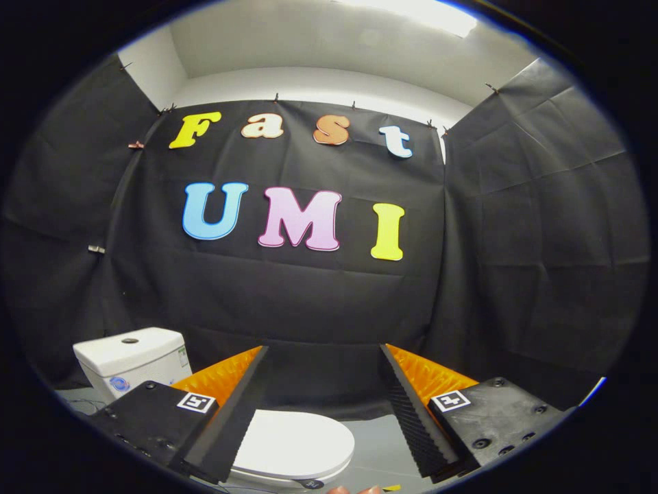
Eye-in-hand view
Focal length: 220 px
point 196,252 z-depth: 87.7 cm
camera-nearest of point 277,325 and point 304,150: point 277,325
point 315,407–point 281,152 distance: 149.1 cm
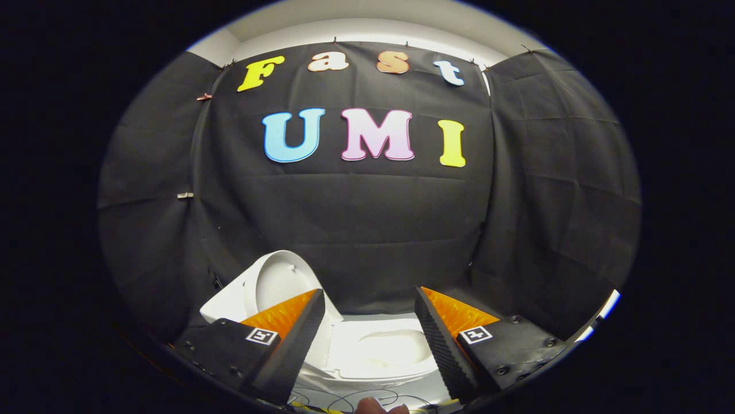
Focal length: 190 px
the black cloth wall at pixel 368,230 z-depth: 91.9 cm
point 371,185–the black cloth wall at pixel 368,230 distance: 25.0 cm
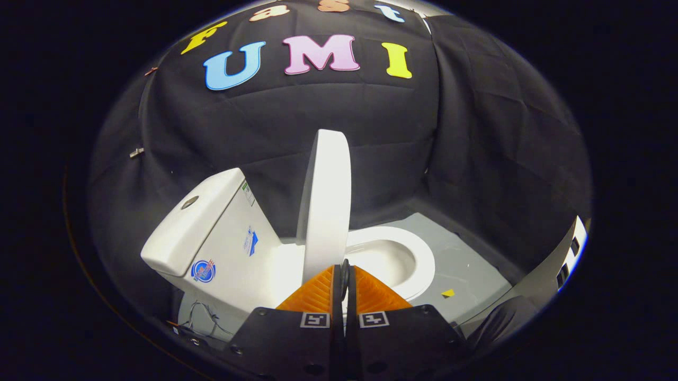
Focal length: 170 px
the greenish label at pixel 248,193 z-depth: 41.0 cm
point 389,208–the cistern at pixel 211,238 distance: 110.1 cm
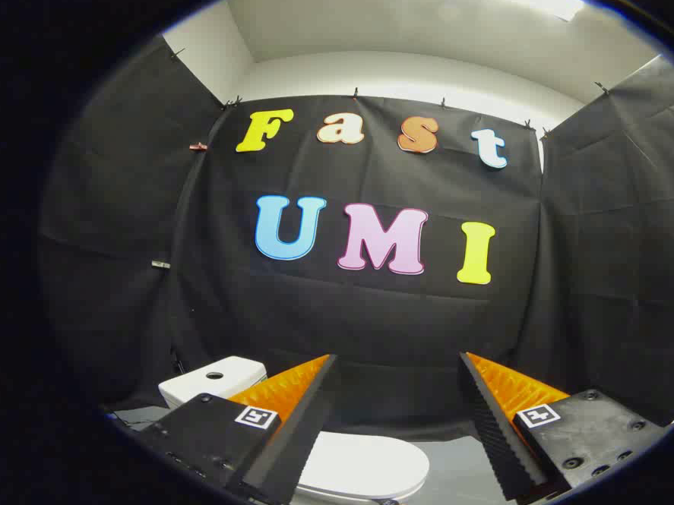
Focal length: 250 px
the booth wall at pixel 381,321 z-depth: 95.6 cm
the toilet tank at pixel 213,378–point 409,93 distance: 171.8 cm
